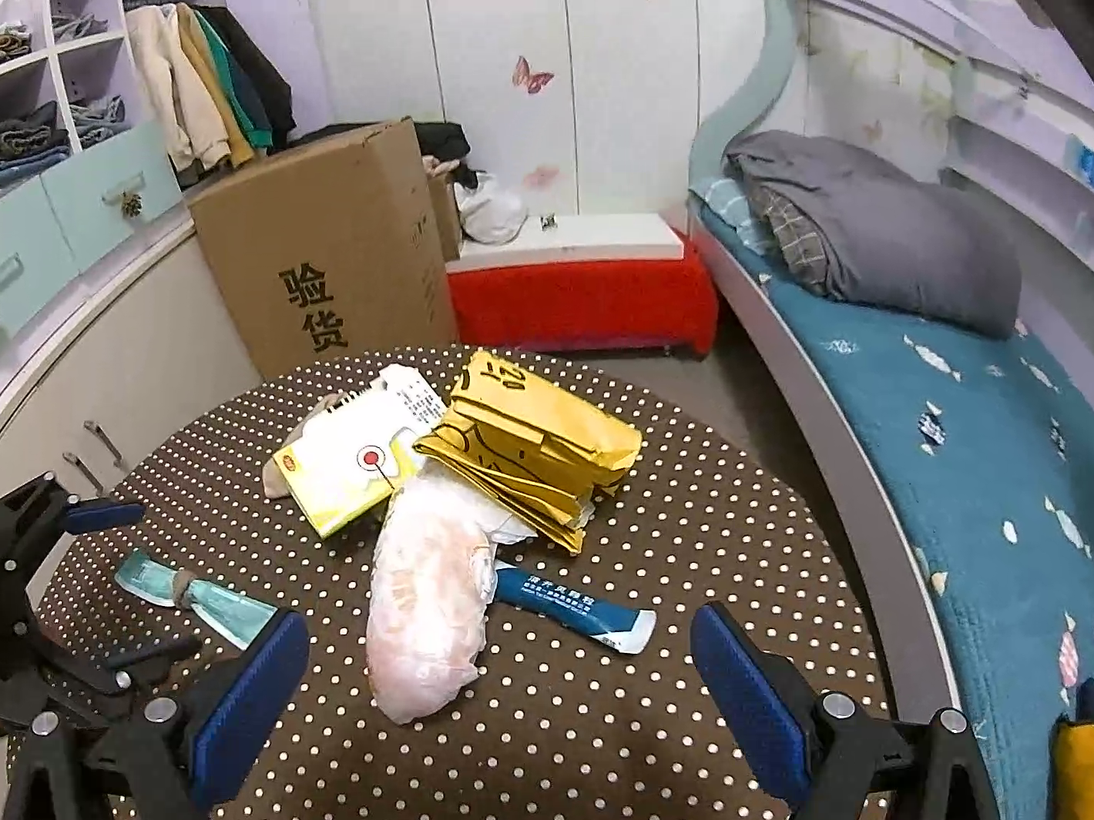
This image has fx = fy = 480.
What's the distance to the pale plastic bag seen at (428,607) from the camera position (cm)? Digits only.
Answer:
16.5
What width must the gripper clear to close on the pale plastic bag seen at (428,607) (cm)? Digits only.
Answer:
4.9
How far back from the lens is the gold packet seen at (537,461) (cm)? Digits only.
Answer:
20.8
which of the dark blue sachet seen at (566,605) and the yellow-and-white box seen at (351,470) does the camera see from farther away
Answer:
yellow-and-white box
